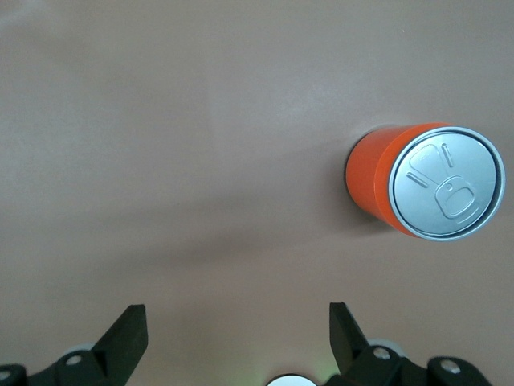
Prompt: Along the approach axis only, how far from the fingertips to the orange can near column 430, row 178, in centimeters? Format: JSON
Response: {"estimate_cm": 28.2}

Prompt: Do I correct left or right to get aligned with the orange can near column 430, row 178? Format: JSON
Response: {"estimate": "right"}

